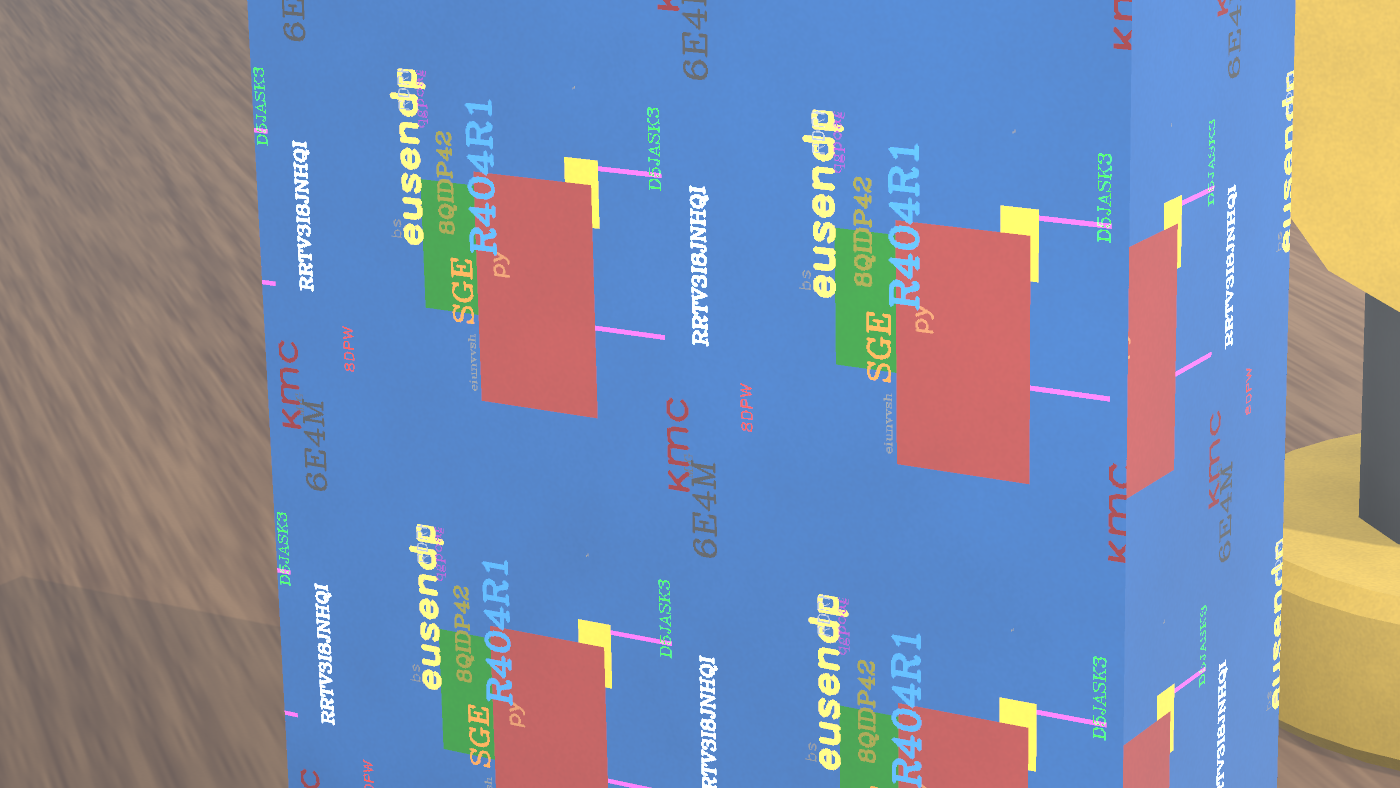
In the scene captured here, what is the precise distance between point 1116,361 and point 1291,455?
0.852ft

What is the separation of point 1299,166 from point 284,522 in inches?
8.03

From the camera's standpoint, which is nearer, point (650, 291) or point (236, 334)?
point (650, 291)

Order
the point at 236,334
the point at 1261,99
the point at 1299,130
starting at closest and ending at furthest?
the point at 1261,99 < the point at 1299,130 < the point at 236,334

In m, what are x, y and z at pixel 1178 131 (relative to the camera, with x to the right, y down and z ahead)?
(0.071, -0.039, 0.552)

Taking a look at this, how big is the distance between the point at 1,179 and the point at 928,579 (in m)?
0.74

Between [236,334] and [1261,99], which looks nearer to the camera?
[1261,99]

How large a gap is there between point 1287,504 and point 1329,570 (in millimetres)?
43

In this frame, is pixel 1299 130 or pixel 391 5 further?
pixel 1299 130

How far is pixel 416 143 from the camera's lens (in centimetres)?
60.6

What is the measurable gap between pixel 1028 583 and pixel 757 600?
0.160ft

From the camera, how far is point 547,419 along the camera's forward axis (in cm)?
60.5

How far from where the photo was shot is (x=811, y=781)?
0.59 metres

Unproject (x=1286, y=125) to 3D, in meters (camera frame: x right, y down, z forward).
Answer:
(0.092, -0.042, 0.588)

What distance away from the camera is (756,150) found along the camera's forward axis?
57.2 centimetres

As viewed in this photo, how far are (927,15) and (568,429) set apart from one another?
9.8 cm

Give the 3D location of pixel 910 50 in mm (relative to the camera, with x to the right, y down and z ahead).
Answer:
(31, -51, 554)

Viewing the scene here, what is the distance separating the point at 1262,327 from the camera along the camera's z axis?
0.59m

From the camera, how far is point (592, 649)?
612mm

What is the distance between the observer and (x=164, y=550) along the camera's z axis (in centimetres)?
86.5

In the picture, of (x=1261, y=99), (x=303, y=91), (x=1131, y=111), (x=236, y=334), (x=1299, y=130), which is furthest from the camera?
(x=236, y=334)

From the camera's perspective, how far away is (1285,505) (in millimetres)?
765

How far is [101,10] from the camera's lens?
1.58 meters
